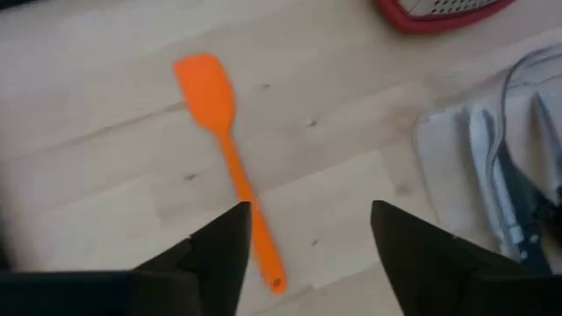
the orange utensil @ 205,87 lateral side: Left
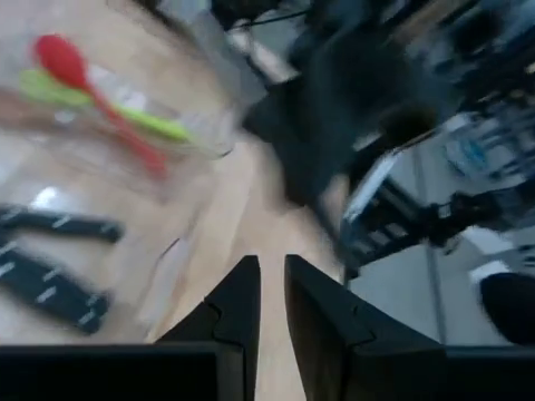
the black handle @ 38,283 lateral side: Left
